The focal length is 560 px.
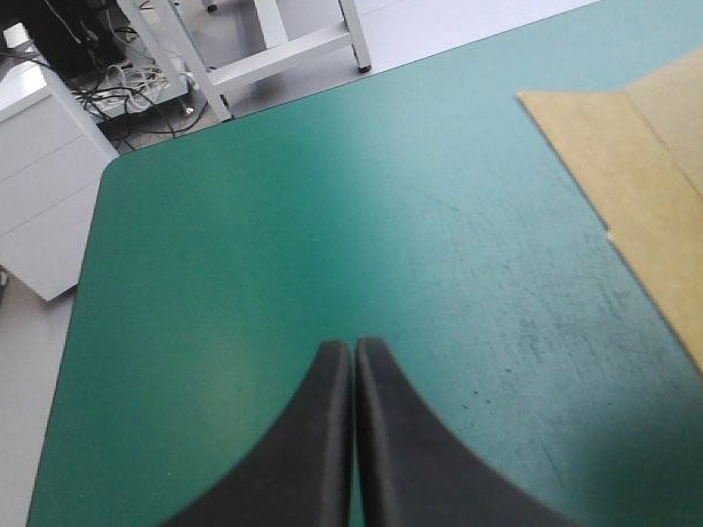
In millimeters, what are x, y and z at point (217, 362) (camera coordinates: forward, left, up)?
(433, 101, -75)

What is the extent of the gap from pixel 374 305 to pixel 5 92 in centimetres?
96.7

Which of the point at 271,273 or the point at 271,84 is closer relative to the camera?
the point at 271,273

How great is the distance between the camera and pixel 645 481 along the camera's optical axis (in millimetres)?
327

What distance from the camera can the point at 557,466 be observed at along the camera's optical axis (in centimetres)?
34.0

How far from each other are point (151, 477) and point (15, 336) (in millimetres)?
1107

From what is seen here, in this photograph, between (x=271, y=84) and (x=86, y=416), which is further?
(x=271, y=84)

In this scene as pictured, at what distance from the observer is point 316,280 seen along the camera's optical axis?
0.454 meters

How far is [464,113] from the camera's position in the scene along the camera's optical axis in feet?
1.727

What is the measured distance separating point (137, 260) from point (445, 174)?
286 millimetres

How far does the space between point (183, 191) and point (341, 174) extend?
0.161 metres

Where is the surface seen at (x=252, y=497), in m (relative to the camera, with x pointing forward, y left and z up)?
(0.067, 0.011, -0.027)

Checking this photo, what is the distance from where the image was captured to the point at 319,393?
3.68 inches

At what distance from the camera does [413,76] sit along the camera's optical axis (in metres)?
0.578

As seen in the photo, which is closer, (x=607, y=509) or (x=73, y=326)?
(x=607, y=509)

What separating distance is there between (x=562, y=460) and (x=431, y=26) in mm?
1227

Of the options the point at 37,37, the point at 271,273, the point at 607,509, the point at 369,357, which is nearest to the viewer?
the point at 369,357

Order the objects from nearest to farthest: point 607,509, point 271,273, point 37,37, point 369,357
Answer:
point 369,357 → point 607,509 → point 271,273 → point 37,37

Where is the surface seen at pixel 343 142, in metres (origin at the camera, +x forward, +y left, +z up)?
(0.543, 0.008, 0.118)

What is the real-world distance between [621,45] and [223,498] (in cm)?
58.7

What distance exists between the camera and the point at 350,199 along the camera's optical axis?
1.631 ft

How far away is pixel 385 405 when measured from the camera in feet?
0.294

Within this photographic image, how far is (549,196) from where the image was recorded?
44.8 centimetres
